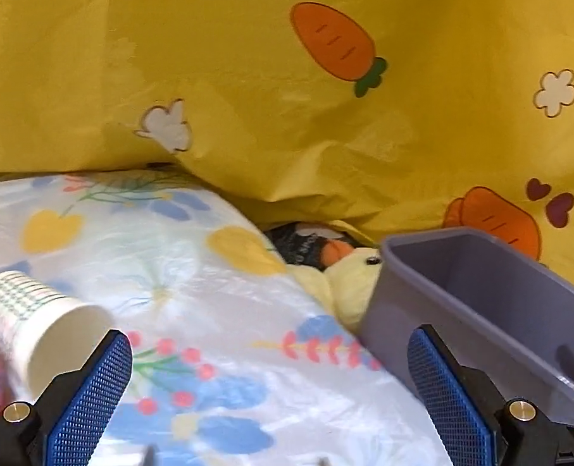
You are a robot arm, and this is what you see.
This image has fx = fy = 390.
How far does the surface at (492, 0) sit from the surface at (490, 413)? ~56.9cm
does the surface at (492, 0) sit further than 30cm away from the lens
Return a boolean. true
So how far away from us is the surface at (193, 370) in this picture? Somewhere near 23.2cm.
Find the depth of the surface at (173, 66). Estimated at 32.0cm.
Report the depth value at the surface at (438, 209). The surface at (438, 209) sits about 53.3cm away.
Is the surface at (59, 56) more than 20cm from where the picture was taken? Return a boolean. true
